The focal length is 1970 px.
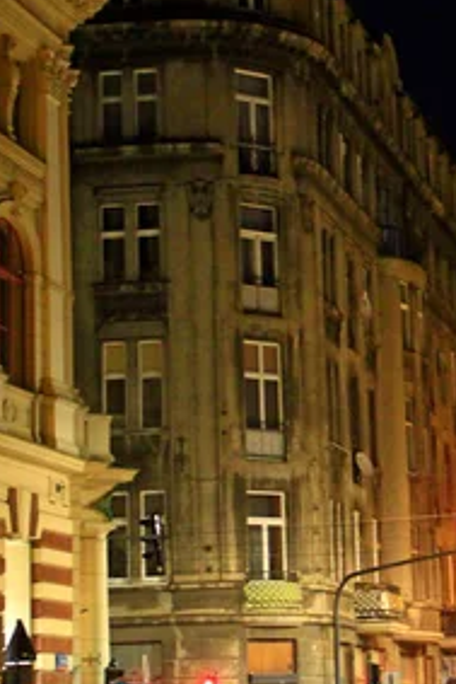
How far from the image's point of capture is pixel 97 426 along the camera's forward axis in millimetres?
37694

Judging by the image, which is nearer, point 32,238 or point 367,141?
point 32,238

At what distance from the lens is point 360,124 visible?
63773 mm

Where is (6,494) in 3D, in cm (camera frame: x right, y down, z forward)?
(-367, 252, 3283)

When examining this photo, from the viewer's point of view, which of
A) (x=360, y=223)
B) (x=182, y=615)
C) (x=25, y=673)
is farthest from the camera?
(x=360, y=223)

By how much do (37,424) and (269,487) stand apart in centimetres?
2087

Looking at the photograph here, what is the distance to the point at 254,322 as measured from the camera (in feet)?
181

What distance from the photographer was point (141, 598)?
53618 millimetres

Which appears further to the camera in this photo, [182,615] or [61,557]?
[182,615]

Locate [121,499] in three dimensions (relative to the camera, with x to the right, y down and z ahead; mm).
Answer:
(-2929, 4333, 54636)

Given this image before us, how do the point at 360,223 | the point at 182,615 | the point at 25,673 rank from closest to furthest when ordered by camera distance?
the point at 25,673 → the point at 182,615 → the point at 360,223

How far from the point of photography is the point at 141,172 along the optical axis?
55601mm

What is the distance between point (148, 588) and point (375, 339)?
1445cm

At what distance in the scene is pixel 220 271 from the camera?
54.8m

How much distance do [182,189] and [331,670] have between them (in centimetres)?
1402

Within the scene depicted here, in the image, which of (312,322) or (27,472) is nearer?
(27,472)

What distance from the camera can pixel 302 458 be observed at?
55.4 metres

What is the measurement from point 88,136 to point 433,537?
21095 millimetres

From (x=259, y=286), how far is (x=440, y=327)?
19956mm

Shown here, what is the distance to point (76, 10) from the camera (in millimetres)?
37915

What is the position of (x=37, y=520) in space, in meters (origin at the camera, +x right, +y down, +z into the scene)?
(-3.27, 3.06, 33.97)

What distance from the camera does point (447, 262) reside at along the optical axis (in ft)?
256

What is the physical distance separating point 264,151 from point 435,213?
2022 centimetres
